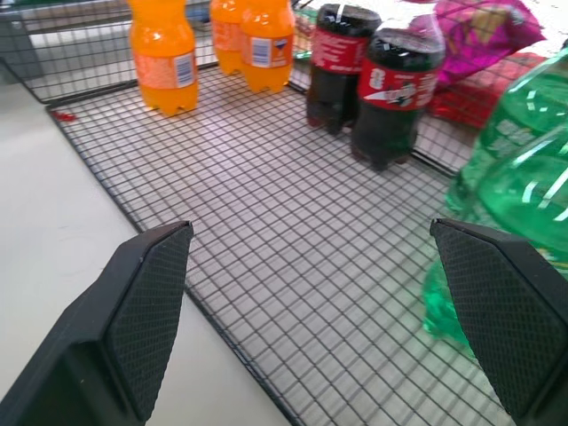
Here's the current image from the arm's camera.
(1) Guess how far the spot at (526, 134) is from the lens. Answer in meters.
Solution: 0.213 meters
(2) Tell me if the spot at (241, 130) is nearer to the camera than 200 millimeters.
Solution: no
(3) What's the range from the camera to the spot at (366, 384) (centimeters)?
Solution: 19.4 centimeters
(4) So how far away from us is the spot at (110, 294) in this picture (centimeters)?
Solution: 6.2 centimeters
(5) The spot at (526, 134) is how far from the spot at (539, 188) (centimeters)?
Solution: 9.4 centimeters
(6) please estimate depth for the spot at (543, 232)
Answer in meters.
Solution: 0.141 meters
